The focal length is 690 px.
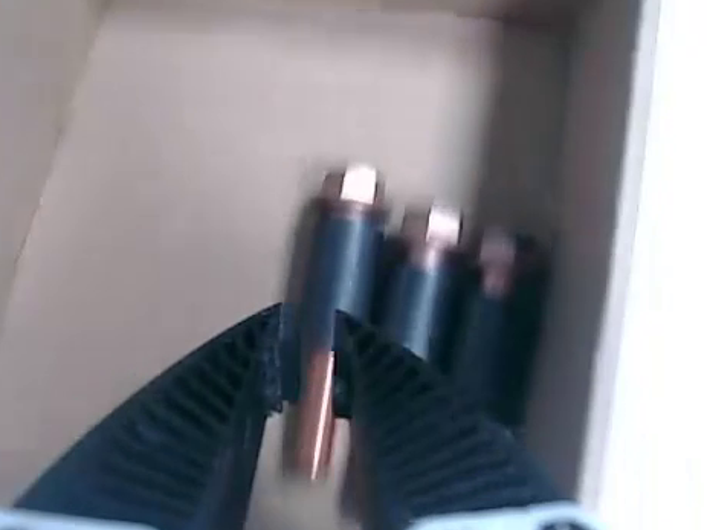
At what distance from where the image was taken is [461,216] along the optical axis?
7.29 inches

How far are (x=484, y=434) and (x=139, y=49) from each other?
0.160m

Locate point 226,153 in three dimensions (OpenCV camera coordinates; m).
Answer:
(-0.036, -0.031, 0.192)

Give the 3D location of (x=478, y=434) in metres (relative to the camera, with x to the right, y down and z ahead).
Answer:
(0.018, 0.025, 0.102)

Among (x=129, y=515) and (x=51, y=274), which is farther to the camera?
(x=51, y=274)

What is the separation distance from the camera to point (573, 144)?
177mm

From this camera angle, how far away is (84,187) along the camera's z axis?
198 mm

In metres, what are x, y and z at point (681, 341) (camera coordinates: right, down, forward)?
(0.077, 0.018, 0.165)

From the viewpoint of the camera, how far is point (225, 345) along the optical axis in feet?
0.396

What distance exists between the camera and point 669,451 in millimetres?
160

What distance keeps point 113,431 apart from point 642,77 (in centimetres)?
12.1

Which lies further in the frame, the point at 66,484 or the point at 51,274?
the point at 51,274

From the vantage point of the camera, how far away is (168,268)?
7.41 inches

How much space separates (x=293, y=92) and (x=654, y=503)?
137 millimetres

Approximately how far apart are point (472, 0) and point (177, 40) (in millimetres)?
87

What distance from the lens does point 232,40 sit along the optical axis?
20.1 cm

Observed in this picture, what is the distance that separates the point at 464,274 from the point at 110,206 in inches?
3.99

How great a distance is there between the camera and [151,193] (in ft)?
0.635

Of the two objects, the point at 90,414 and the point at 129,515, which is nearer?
the point at 129,515

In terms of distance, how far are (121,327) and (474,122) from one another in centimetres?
11.2

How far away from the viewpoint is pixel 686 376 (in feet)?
0.535
